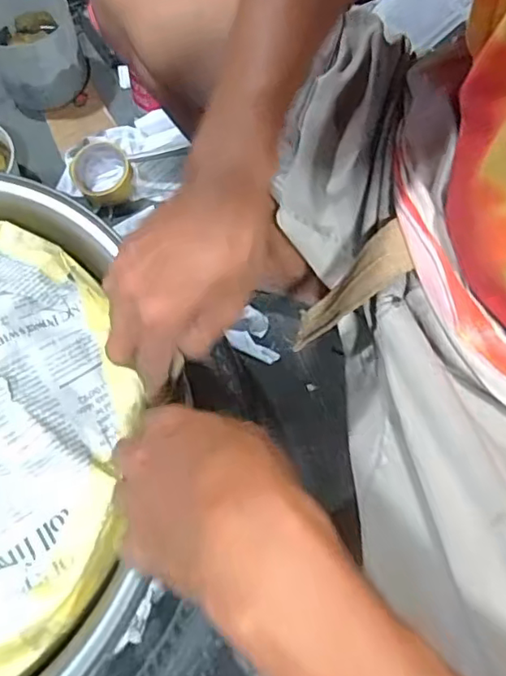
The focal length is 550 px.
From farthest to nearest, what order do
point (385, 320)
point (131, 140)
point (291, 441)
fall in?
point (131, 140) > point (291, 441) > point (385, 320)

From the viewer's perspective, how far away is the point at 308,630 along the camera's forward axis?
22.9 cm

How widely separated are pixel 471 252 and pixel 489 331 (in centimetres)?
5.0

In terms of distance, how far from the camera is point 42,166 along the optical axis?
83.0cm

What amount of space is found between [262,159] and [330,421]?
465 mm

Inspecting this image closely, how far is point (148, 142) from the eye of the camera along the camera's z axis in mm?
810

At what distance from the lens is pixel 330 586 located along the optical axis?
0.754ft

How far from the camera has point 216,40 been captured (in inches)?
16.77

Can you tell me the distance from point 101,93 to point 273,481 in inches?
31.99

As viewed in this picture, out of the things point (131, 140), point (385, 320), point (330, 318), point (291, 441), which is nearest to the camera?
point (385, 320)

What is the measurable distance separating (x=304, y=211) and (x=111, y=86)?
0.566 meters

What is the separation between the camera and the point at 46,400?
39.3cm

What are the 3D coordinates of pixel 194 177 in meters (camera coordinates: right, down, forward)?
(-0.036, -0.096, 0.309)

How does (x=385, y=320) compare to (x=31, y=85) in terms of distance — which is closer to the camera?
(x=385, y=320)

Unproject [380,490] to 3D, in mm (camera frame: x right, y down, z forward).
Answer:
(73, 86, 405)

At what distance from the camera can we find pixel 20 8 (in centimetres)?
75.7

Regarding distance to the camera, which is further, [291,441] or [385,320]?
[291,441]

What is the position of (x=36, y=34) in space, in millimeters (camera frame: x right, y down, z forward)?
(-375, -523, 809)

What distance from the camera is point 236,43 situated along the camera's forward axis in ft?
1.031

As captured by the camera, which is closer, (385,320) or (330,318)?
(385,320)

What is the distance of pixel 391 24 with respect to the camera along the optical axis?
0.703 metres

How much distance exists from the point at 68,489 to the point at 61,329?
0.387 feet

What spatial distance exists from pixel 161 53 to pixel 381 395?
321 millimetres
